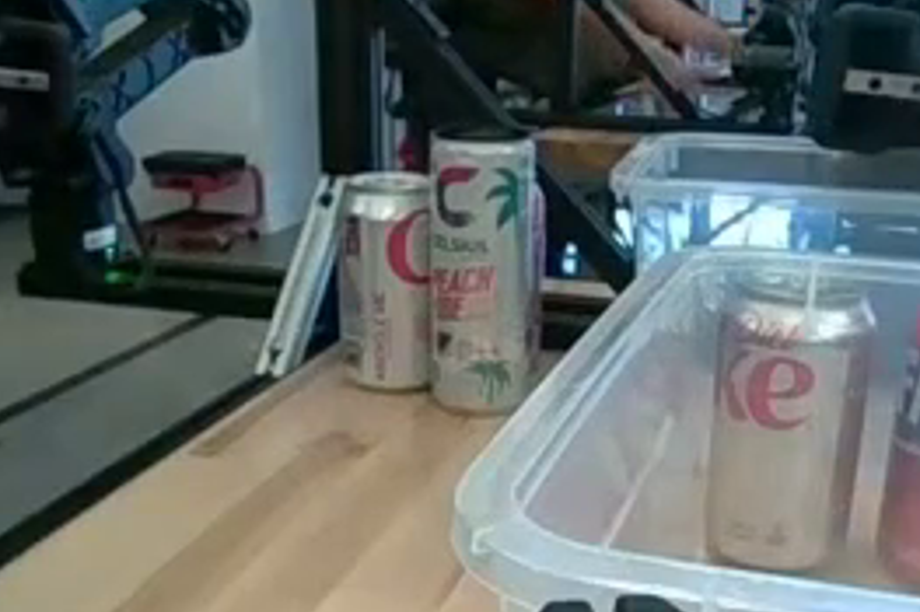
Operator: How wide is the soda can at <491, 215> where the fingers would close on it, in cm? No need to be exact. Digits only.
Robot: 6
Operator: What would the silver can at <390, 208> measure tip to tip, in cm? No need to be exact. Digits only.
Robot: 12
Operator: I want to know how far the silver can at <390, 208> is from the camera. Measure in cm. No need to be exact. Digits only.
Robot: 64
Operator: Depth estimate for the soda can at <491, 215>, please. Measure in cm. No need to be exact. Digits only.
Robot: 61
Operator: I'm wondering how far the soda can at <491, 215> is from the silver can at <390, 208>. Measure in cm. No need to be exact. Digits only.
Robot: 7
